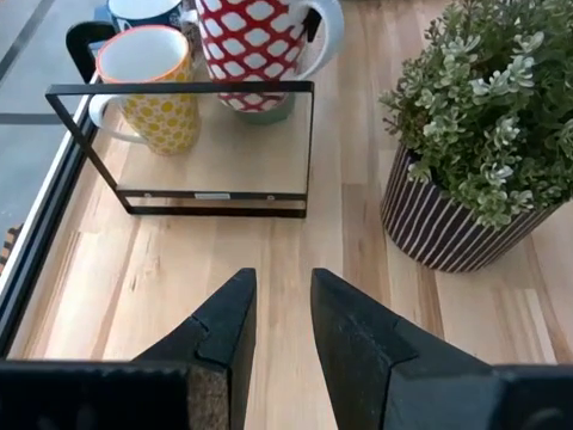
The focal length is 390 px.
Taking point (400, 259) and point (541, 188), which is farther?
point (400, 259)

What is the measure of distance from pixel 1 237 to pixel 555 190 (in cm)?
174.1

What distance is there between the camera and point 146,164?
0.411m

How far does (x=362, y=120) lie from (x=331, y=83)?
0.264 ft

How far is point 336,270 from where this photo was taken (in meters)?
0.392

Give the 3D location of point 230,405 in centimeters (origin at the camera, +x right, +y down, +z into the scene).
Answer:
(-0.8, 2.8, 5.6)

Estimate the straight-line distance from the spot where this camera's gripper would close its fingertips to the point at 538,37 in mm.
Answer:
200

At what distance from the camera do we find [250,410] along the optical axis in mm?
325

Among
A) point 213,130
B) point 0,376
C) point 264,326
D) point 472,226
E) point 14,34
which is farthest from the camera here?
point 14,34

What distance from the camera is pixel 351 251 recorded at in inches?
15.89

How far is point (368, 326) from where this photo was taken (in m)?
0.072

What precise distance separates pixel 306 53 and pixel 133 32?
7.46 inches

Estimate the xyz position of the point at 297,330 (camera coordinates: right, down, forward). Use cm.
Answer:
(1.0, 10.7, 36.1)

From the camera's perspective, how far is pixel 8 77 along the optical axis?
6.404ft

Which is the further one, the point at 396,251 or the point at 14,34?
the point at 14,34

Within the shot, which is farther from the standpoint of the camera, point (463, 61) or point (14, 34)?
point (14, 34)

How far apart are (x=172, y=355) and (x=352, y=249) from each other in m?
0.357

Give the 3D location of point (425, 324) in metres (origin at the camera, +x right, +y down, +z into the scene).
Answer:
(0.126, 0.100, 0.363)

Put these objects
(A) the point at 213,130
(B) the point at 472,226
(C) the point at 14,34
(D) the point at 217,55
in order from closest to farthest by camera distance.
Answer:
(D) the point at 217,55 < (B) the point at 472,226 < (A) the point at 213,130 < (C) the point at 14,34

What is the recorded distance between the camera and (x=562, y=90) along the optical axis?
231 mm

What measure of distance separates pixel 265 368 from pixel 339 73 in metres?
0.404

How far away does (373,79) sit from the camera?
541mm

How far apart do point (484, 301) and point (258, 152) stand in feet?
0.866

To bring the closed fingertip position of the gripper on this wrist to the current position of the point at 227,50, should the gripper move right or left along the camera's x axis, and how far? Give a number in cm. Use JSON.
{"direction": "left", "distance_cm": 4.3}

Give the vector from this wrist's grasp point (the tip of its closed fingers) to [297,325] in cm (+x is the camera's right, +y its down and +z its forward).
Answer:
(0.9, 8.3, 25.4)

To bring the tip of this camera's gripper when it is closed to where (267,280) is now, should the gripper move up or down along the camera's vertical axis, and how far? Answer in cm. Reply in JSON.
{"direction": "down", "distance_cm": 4.5}

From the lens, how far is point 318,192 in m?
0.443
